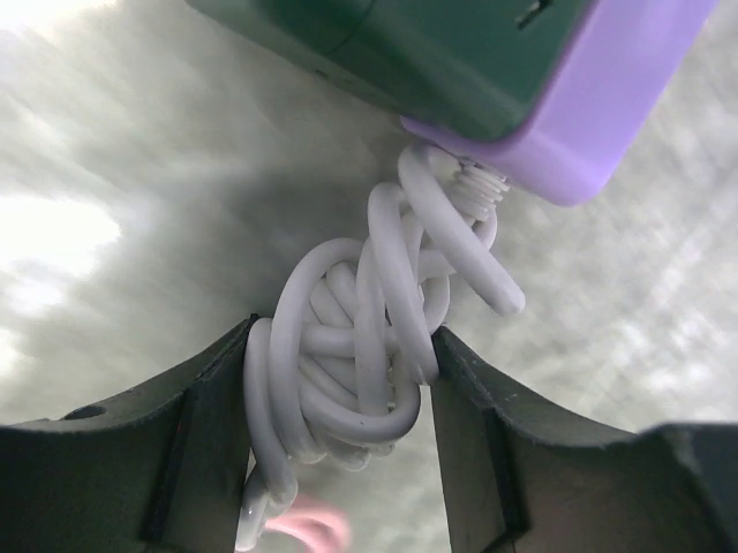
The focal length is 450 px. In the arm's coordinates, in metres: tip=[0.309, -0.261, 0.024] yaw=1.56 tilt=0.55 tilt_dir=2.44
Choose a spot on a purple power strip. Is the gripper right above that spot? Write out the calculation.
Purple power strip: pixel (626, 51)
Going straight down, the gripper lands at: (349, 332)
Gap right in the image ≈ 0.042 m
Gap up in the image ≈ 0.084 m
Image right, in the arm's axes = (cos(yaw), sin(yaw)) = (cos(1.56), sin(1.56)) = (0.011, 1.000)
Image up, in the arm's axes = (-sin(yaw), cos(yaw)) = (-1.000, 0.011)
Move = gap right × image right + gap up × image up = 0.042 × (0.011, 1.000) + 0.084 × (-1.000, 0.011) = (-0.084, 0.043) m
New position = tip + move = (0.309, -0.261) + (-0.084, 0.043) = (0.225, -0.218) m
Distance to move = √((-0.084)² + 0.043²) = 0.094 m
Lined up (within 0.02 m)? 0.094 ≥ 0.02, so no
